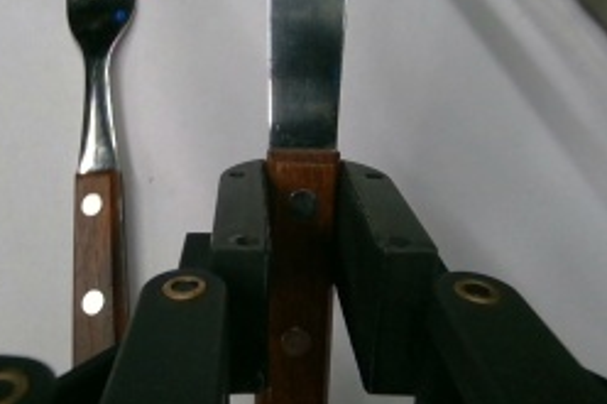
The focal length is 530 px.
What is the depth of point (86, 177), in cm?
15.7
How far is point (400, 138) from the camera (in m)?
0.15
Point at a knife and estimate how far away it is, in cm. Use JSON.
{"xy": [299, 123], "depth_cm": 9.1}
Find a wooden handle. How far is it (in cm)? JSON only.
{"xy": [101, 282], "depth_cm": 14.3}
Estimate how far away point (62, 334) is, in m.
0.15
